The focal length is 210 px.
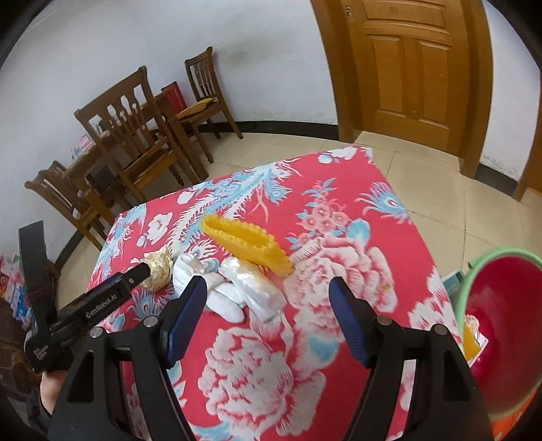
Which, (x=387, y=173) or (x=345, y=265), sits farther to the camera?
(x=387, y=173)

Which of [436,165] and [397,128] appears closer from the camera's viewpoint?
[436,165]

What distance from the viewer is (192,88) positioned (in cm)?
155.6

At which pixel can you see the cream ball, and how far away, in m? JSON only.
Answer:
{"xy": [159, 268], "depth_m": 0.233}

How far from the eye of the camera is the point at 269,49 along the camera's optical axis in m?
1.051

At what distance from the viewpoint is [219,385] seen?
6.03 inches

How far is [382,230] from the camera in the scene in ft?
0.706

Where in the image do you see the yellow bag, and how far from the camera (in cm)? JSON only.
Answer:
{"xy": [247, 241], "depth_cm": 16.6}

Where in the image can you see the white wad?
[203, 275]

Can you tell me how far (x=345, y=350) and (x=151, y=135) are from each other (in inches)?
47.26

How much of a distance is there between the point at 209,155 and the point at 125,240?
1.404 m

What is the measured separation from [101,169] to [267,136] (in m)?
1.769

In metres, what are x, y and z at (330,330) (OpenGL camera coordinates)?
(0.056, -0.095, -0.166)

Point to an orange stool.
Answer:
(508, 427)

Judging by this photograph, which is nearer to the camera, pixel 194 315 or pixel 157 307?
pixel 194 315

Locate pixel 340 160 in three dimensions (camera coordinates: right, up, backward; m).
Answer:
(0.118, 0.105, -0.318)

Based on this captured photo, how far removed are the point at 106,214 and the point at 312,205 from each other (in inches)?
49.29

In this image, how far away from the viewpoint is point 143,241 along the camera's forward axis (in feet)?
1.082

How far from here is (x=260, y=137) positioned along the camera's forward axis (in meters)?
1.701

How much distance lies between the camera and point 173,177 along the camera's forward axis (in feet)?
5.544

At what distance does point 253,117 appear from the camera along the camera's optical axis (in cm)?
166.2

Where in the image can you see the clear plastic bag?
(254,288)
